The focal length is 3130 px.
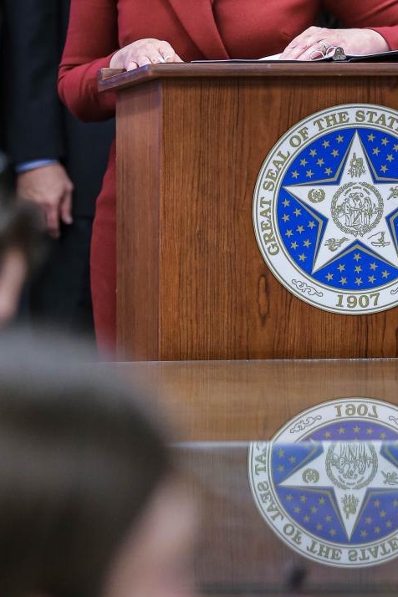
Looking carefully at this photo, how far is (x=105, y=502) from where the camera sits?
1.24m

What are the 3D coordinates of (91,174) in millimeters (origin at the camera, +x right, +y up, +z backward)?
(-292, 337, -8514)

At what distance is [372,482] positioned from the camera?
11.1 ft

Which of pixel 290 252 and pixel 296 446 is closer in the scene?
pixel 296 446

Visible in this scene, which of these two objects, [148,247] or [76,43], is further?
[76,43]

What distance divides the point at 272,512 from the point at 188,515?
5.85 feet

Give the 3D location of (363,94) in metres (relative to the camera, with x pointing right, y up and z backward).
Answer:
(0.24, 0.30, -4.62)

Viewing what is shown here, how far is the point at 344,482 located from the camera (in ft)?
11.1

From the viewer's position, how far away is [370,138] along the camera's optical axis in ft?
15.1

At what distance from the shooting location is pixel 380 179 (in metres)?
4.58

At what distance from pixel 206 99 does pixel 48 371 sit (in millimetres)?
3330

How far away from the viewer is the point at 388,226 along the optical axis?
4582mm

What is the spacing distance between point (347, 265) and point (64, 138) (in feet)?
13.4

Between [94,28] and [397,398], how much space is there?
6.35 feet

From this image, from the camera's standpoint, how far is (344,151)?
180 inches

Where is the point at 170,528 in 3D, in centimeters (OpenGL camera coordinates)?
(-1, -10, -133)

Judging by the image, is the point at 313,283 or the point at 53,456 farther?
the point at 313,283

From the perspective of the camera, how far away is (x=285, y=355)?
4607mm

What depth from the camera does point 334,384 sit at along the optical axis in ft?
13.8

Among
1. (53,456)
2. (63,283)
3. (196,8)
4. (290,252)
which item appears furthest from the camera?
(63,283)

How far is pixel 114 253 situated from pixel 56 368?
4.47m

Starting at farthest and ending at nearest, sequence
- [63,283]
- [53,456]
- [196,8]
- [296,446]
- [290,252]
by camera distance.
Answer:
[63,283], [196,8], [290,252], [296,446], [53,456]

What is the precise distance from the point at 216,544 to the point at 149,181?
1.94 metres
